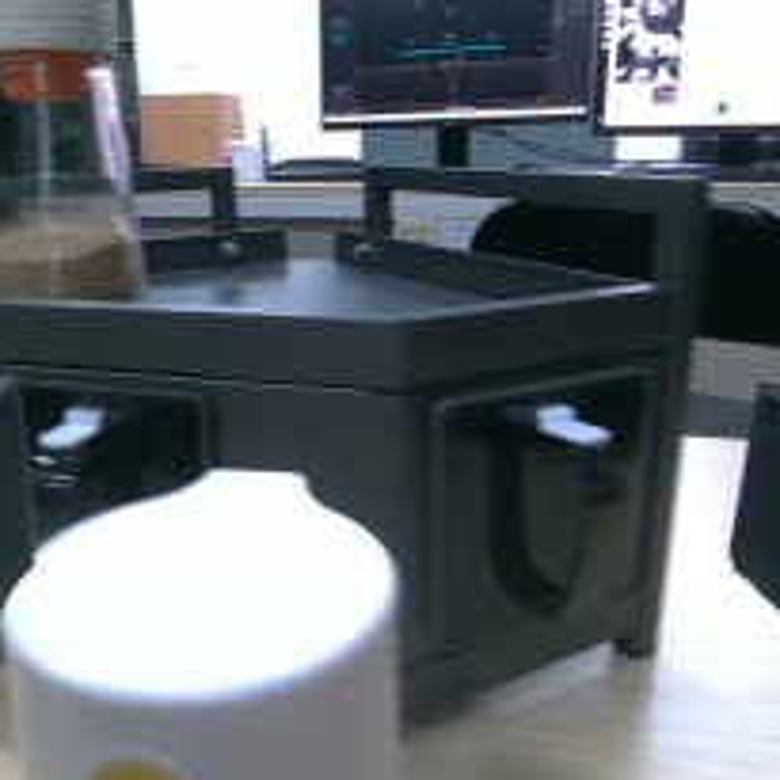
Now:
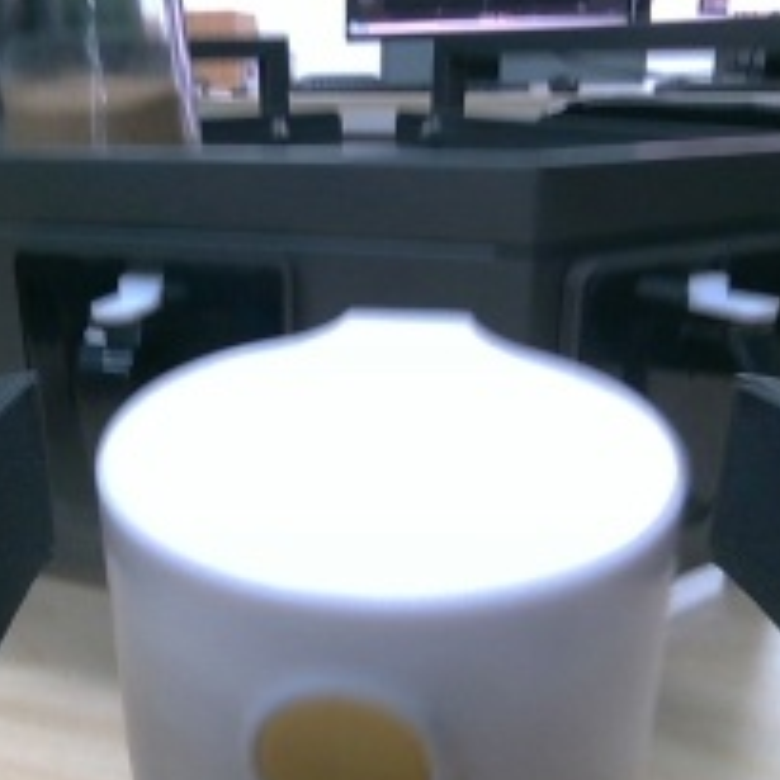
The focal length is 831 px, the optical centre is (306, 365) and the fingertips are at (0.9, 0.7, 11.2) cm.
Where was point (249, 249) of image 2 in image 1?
[173, 385]
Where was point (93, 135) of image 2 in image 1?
[49, 280]
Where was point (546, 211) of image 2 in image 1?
[410, 357]
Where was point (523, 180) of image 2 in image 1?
[391, 332]
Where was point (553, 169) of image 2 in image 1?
[418, 321]
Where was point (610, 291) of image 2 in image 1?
[477, 415]
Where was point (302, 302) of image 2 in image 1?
[218, 426]
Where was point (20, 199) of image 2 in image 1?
out of view
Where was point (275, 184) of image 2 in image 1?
[197, 331]
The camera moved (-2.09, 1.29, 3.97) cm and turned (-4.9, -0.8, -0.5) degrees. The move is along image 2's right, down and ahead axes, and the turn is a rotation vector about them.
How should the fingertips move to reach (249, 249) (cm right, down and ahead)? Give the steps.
Match in image 1: (173, 385)
Lens distortion: small
Corrected for the turn = (173, 385) rotated by (4.9, 0.8, 0.5) degrees = (185, 313)
Disparity in x = 185 - 249 = -64 px
Pixels from centre = 185 - 306 = -121 px
Depth = (focal length · move right - pixels from centre · move ahead) / disparity = (831 · (-2.09) - (-121) · 3.97) / (-64) = (-1736.79 - (-480.37)) / (-64) = -1256.42 / (-64) = 19.6 cm
Right of the camera = (x - centre x) · depth / focal length = (249 - 306) · 19.6 / 831 = -1.3 cm
Down from the camera = (y - centre y) · depth / focal length = (249 - 365) · 19.6 / 831 = -2.7 cm
Offset = (right, down, depth) - fingertips = (-1.3, -2.7, 19.6) - (0.9, 0.7, 11.2) = (-2.2, -3.4, 8.4) cm
Would closing now pinch that exact spot? no
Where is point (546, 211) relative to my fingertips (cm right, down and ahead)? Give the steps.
Match in image 1: (410, 357)
Lens distortion: small
Corrected for the turn = (410, 357) rotated by (4.9, 0.8, 0.5) degrees = (423, 287)
Disparity in x = 423 - 546 = -123 px
Pixels from centre = 423 - 306 = 117 px
Depth = (focal length · move right - pixels from centre · move ahead) / disparity = (831 · (-2.09) - 117 · 3.97) / (-123) = (-1736.79 - 464.49) / (-123) = -2201.28 / (-123) = 17.9 cm
Right of the camera = (x - centre x) · depth / focal length = (546 - 306) · 17.9 / 831 = 5.2 cm
Down from the camera = (y - centre y) · depth / focal length = (211 - 365) · 17.9 / 831 = -3.3 cm
Offset = (right, down, depth) - fingertips = (5.2, -3.3, 17.9) - (0.9, 0.7, 11.2) = (4.3, -4.0, 6.7) cm
Would closing now pinch that exact spot? no
